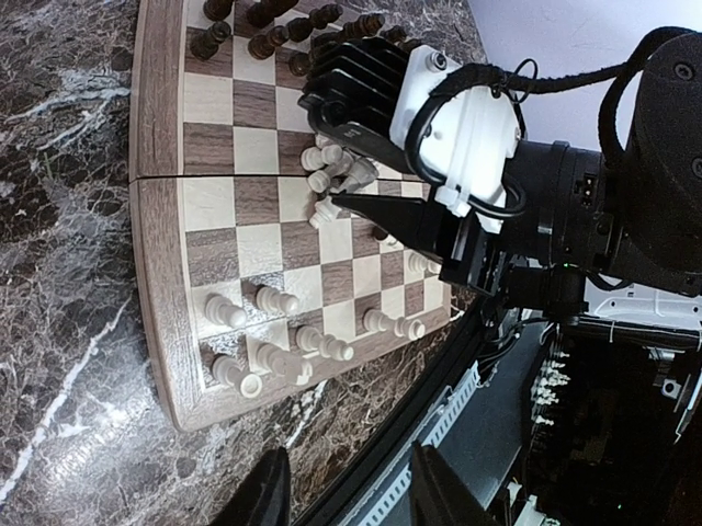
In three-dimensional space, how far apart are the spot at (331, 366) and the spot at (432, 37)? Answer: My estimate is 14.9 in.
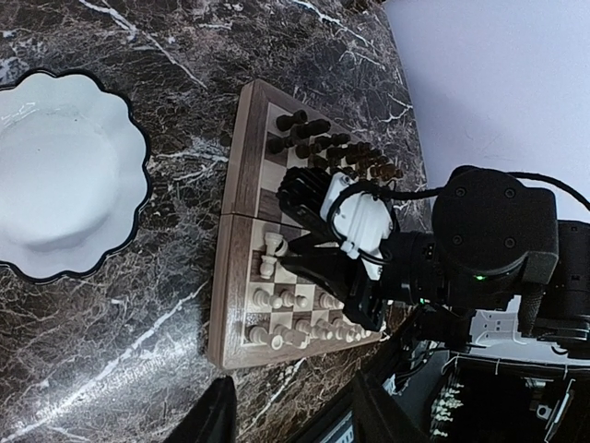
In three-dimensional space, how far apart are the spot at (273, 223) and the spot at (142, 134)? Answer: My estimate is 6.0 in.
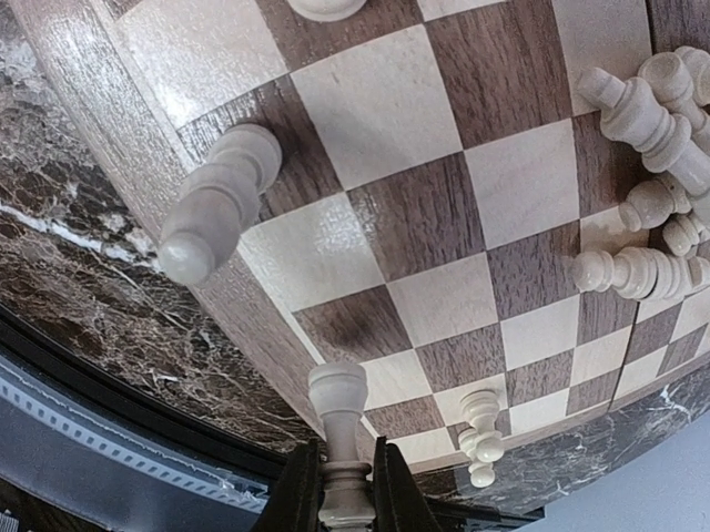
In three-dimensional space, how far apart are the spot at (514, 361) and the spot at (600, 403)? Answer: My estimate is 3.3 in.
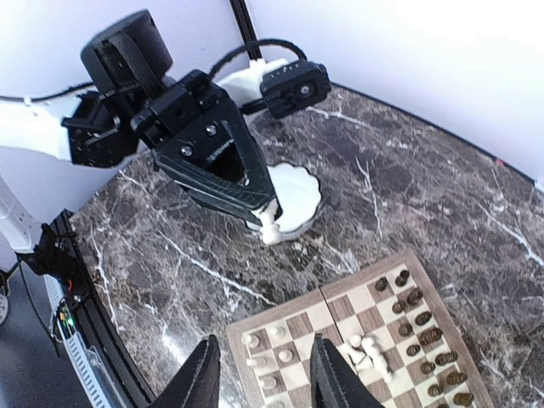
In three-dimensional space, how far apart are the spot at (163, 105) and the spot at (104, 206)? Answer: My estimate is 21.8 in.
